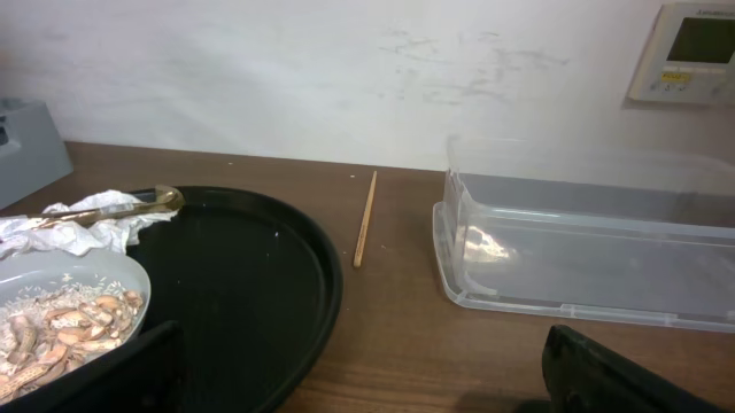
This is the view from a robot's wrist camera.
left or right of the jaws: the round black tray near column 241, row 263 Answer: Left
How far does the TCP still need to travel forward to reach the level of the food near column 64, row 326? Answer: 15.2 cm
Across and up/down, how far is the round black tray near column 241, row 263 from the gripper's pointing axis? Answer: 12.8 cm left, 14.3 cm down
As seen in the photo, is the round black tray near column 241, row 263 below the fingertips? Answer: No
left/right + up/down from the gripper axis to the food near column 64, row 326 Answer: 23.7 cm left, 13.7 cm down
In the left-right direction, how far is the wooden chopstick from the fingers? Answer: 0.7 cm right
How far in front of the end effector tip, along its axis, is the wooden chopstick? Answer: 42.4 cm
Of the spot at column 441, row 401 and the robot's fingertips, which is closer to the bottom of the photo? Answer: The spot at column 441, row 401
